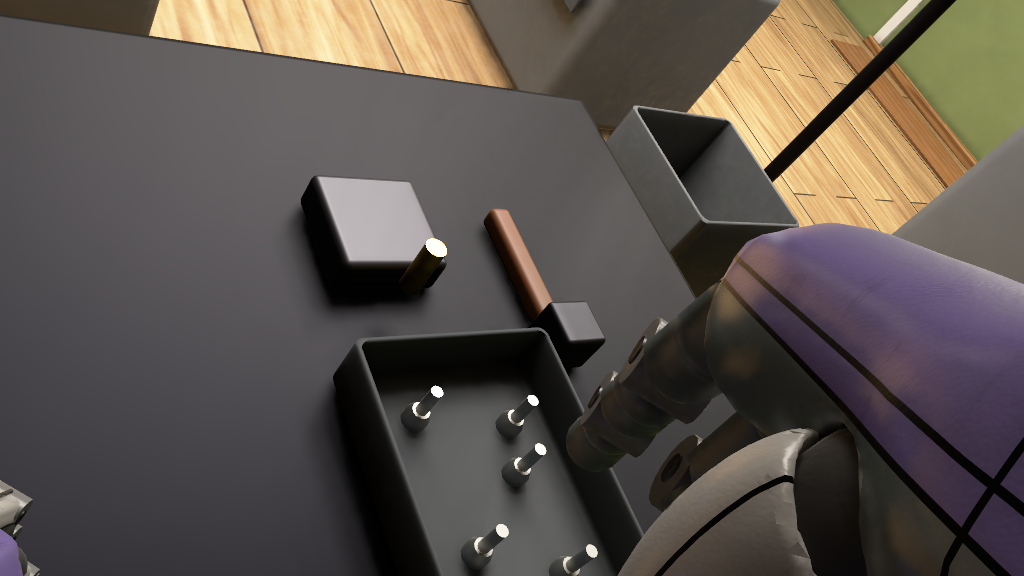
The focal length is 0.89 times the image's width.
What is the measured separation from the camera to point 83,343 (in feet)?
2.40

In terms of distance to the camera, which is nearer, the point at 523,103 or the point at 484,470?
the point at 484,470

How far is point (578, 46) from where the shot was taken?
2.57 m

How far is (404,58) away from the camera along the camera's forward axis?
2630 millimetres

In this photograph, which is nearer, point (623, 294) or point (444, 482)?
point (444, 482)

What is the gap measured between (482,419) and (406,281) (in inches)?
6.01

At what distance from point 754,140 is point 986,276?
11.628 feet

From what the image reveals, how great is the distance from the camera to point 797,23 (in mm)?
4581

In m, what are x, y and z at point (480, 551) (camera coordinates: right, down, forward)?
(-0.027, 0.222, 0.770)

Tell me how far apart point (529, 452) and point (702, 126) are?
1.58 metres

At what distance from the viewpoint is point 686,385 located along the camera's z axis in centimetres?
16.5

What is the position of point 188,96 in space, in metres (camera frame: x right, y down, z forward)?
(-0.341, -0.202, 0.961)

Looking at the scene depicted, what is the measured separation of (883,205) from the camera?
3.73 metres

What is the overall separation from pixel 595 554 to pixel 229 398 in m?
0.34

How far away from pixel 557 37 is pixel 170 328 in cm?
204.0

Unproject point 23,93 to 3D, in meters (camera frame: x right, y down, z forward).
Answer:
(-0.457, -0.182, 0.854)

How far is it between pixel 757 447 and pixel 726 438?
72 mm

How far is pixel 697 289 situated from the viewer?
2.19 metres

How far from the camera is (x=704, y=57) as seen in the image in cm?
280.6

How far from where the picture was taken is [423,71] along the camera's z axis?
263.8 cm

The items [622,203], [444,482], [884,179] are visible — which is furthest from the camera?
[884,179]

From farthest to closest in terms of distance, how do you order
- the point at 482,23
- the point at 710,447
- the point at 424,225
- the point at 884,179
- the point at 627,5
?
the point at 884,179 > the point at 482,23 > the point at 627,5 > the point at 424,225 > the point at 710,447
